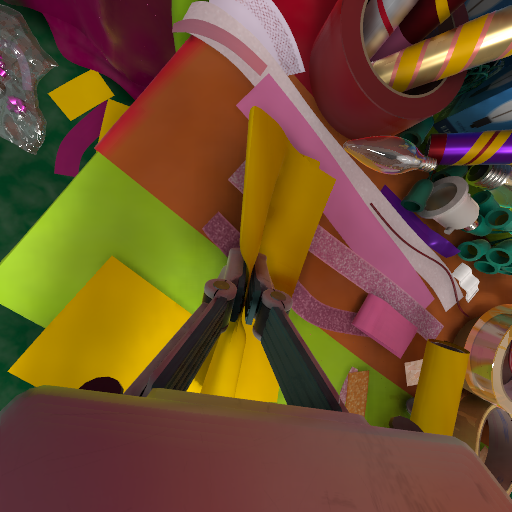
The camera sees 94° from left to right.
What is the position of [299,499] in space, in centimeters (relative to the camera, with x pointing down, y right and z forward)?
(3.8, 0.7, 3.7)

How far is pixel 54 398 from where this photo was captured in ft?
0.138

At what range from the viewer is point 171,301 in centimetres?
18.2

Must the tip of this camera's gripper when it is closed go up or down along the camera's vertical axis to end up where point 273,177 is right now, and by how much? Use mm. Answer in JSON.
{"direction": "up", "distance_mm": 63}

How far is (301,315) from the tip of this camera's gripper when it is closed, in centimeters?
7.3

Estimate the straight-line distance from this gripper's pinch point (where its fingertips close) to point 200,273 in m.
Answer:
0.040

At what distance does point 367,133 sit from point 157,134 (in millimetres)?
163

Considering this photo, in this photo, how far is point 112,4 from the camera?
1.253 ft

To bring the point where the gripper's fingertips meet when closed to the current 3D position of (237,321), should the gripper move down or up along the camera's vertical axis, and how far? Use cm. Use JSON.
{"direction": "down", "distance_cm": 2.7}

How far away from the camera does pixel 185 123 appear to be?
17.5 cm

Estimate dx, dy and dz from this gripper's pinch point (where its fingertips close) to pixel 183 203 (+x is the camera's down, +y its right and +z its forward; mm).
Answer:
(-52, -47, 8)

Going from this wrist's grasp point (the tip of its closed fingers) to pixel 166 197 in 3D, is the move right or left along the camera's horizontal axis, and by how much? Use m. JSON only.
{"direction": "left", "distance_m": 0.059}

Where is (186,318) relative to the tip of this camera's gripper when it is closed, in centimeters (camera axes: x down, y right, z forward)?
(3.7, -4.7, 1.4)

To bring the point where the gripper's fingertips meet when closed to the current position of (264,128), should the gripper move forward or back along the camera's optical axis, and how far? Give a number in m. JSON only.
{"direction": "back", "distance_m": 0.031}

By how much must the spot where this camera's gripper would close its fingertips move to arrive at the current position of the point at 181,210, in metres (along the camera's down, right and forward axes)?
(-0.047, -0.049, 0.008)

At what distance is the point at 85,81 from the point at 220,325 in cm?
68.8

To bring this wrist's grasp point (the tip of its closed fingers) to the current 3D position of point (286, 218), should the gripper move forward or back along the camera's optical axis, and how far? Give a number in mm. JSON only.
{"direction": "forward", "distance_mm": 25}

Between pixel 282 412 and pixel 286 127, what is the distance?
19.7 centimetres

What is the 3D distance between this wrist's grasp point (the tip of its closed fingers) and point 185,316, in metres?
0.061

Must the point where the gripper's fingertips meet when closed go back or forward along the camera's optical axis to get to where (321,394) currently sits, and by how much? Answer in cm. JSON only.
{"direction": "back", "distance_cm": 9.3}
